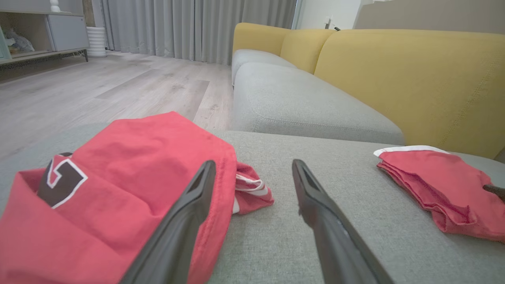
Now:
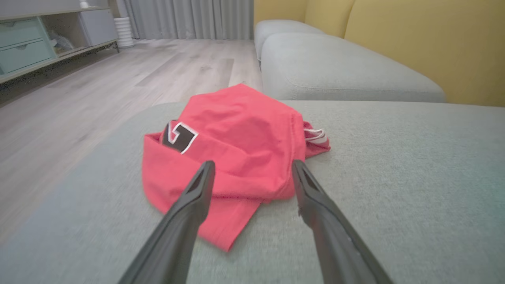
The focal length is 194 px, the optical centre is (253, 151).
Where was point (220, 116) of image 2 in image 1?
[131, 153]
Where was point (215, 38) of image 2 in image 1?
[194, 59]
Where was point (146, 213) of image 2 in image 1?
out of view
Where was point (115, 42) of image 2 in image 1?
[84, 50]
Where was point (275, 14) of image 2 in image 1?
[253, 44]
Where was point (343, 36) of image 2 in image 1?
[313, 72]
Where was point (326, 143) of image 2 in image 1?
[267, 196]
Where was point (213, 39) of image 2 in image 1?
[191, 60]
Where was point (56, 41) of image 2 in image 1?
[14, 40]
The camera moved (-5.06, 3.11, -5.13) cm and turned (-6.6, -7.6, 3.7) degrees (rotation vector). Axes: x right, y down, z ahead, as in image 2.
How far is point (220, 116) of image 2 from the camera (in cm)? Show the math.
In image 1: (131, 153)
Lens distortion: small
With the camera's turn undone = (131, 153) rotated by (6.6, 7.6, -3.7) degrees = (164, 138)
Parallax in x = 164 - 220 = -56 px
Pixels from centre = 164 - 253 = -89 px
Depth = (focal length · move right - pixels from centre · move ahead) / parallax = (194 · (-5.06) - (-89) · (-5.13)) / (-56) = (-981.64 - 456.57) / (-56) = -1438.21 / (-56) = 25.7 cm
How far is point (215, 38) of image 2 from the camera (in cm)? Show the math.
In image 1: (194, 59)
Lens distortion: small
With the camera's turn undone = (194, 59) rotated by (6.6, 7.6, -3.7) degrees = (212, 37)
Parallax in x = 212 - 215 = -3 px, too small to triangulate
Depth by eye ≈ 318.3 cm
